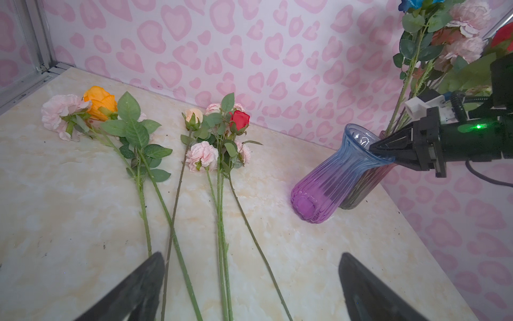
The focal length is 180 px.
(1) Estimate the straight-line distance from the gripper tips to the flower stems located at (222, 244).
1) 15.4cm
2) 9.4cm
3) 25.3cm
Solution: 3
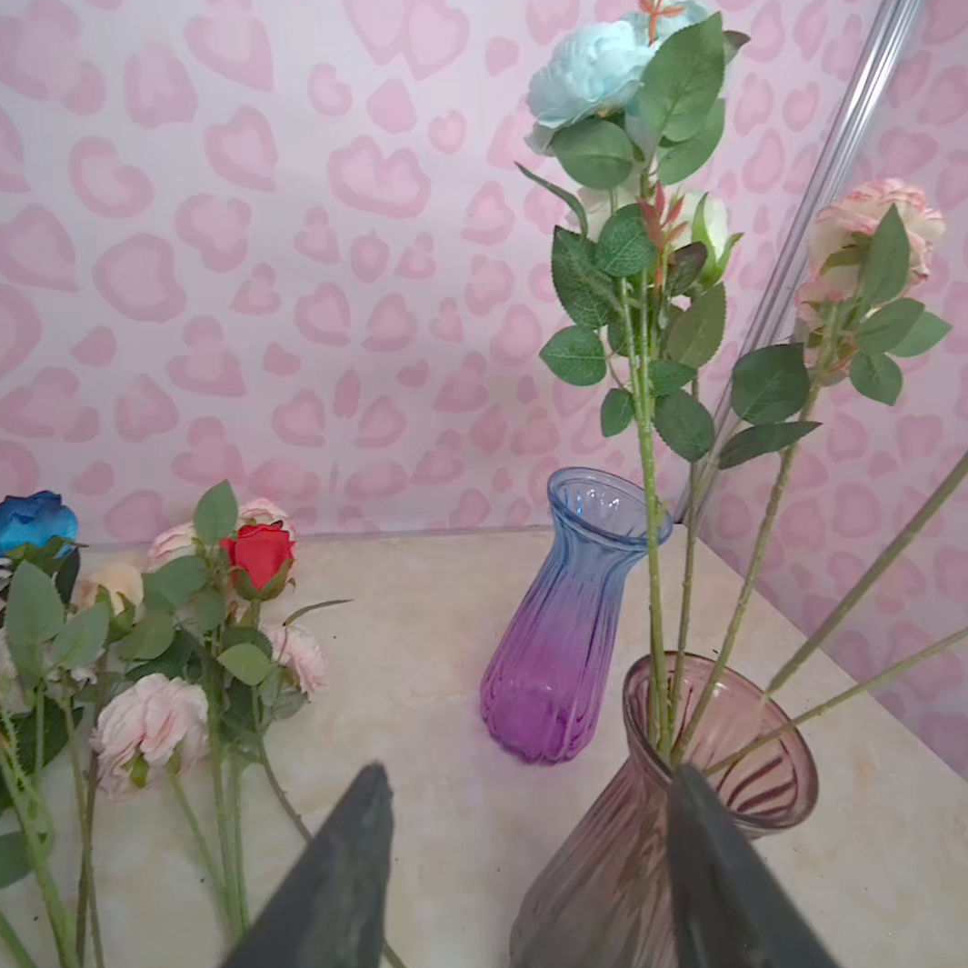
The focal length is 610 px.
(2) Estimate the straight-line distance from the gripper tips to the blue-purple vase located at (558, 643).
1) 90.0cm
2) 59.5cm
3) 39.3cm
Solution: 3
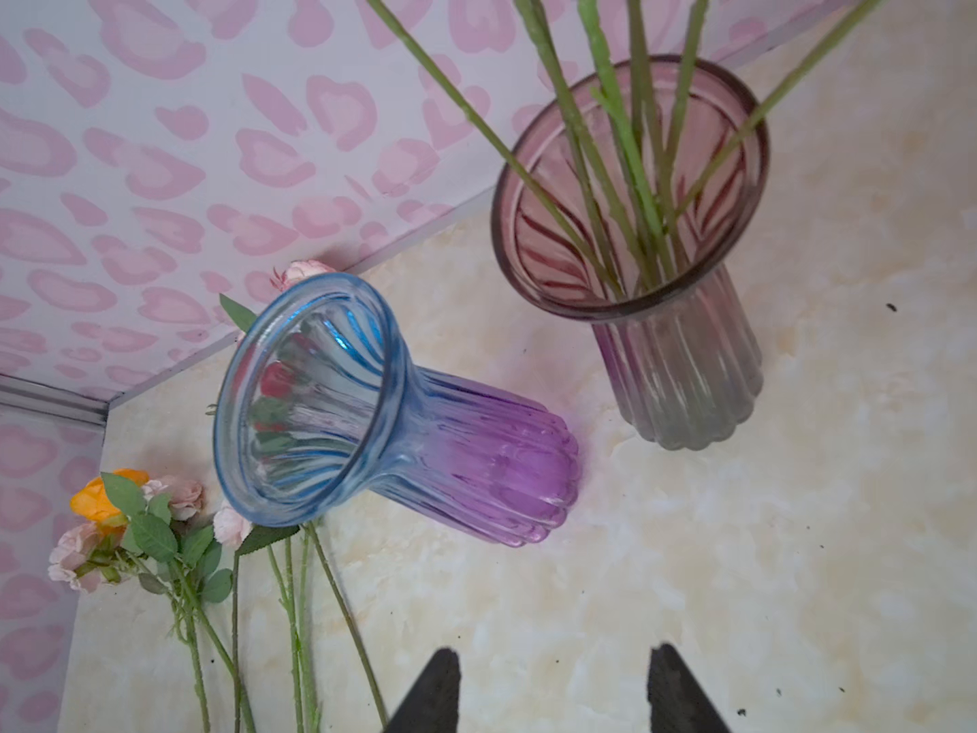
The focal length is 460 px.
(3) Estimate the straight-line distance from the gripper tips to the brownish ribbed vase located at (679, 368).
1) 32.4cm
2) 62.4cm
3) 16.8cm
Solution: 3
